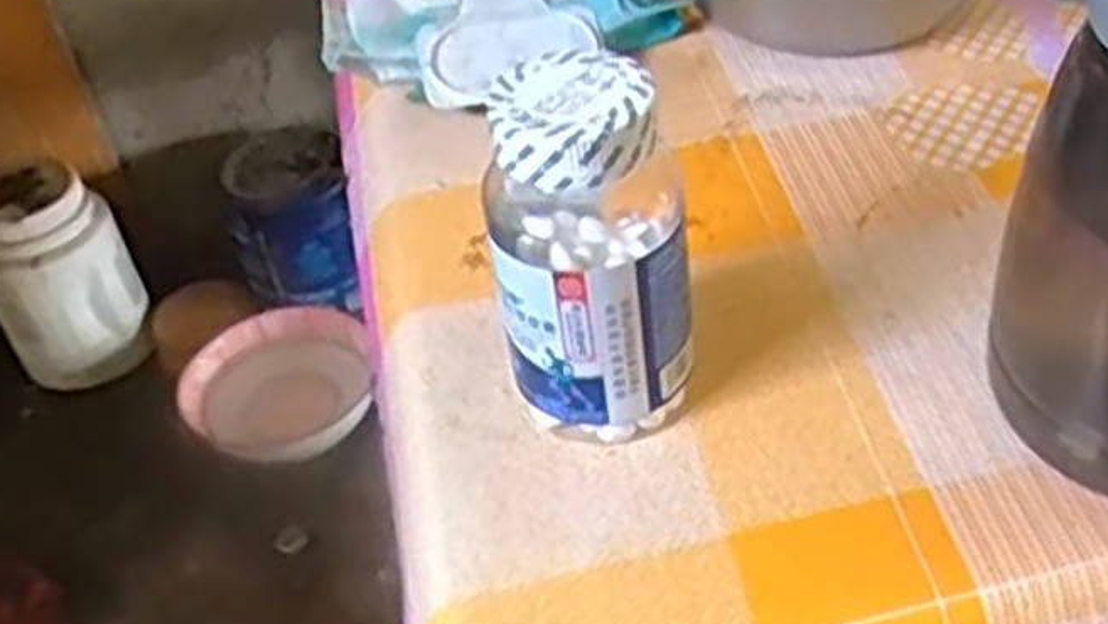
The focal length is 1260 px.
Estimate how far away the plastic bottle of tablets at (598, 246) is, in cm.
40.7
